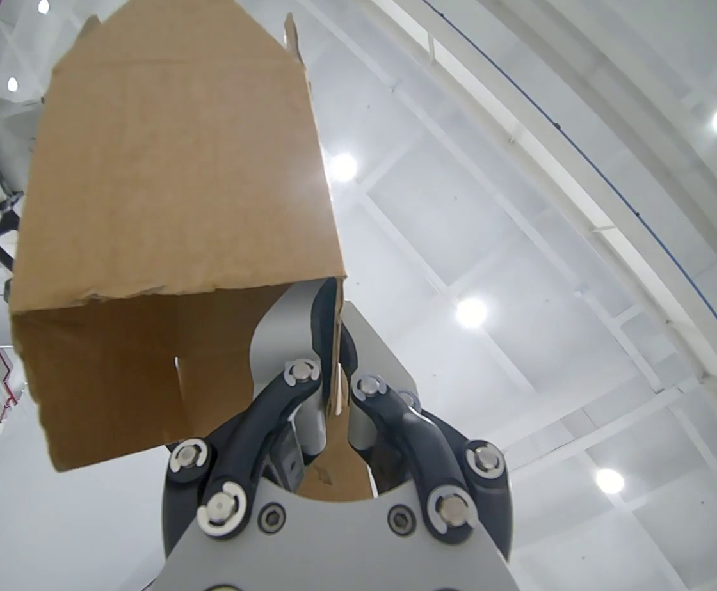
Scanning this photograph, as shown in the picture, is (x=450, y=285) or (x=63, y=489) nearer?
(x=63, y=489)

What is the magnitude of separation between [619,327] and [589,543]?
3202mm

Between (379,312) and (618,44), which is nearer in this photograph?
(618,44)

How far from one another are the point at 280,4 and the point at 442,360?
638.2 centimetres

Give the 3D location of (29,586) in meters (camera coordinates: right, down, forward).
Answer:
(-0.297, 0.264, 0.209)

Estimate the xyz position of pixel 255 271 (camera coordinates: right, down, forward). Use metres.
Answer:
(-0.034, -0.008, 0.098)

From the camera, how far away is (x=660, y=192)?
3859 millimetres

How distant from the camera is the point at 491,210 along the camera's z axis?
4646 millimetres

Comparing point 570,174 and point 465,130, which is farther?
point 465,130

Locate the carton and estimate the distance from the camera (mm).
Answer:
(173,171), 104 mm

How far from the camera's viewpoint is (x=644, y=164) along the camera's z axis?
386.9 centimetres

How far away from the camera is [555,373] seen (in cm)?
464.7

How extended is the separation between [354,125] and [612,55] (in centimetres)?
331.0

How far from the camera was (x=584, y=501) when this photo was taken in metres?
4.380

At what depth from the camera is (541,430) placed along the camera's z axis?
4879 mm

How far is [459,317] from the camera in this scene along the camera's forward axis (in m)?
4.899

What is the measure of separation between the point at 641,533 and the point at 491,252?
4566 mm

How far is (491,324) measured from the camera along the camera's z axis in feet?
15.805
